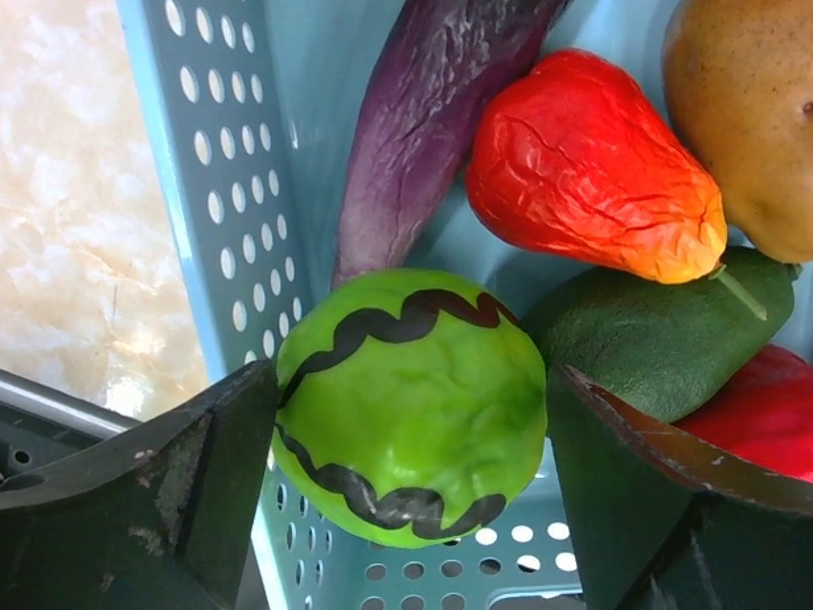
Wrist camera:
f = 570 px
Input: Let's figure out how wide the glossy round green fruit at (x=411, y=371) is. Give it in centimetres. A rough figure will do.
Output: Side to side, the width of the glossy round green fruit at (x=411, y=371) is about 7 centimetres.
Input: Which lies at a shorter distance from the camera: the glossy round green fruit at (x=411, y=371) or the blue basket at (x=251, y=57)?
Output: In the comparison between the glossy round green fruit at (x=411, y=371) and the blue basket at (x=251, y=57), the closer to the camera is the glossy round green fruit.
